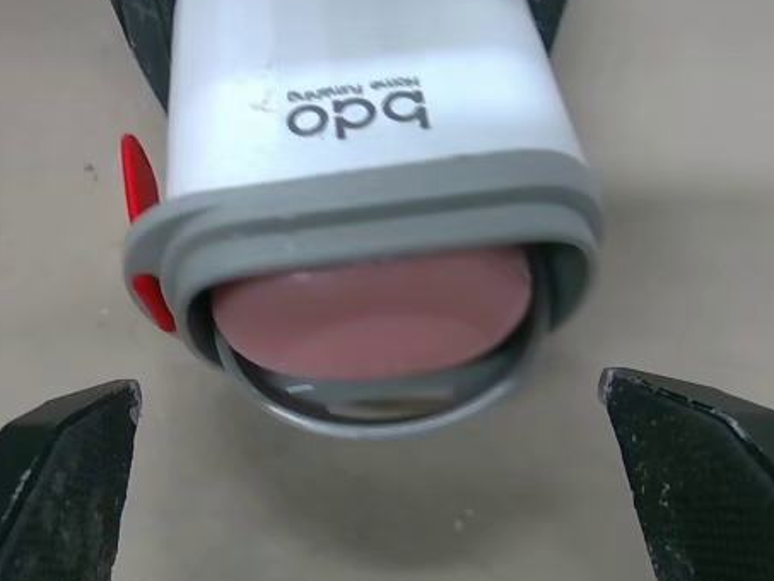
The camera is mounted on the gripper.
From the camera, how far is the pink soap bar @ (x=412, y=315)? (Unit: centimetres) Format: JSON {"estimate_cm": 9.7}
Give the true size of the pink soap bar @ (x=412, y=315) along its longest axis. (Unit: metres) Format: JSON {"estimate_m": 0.044}
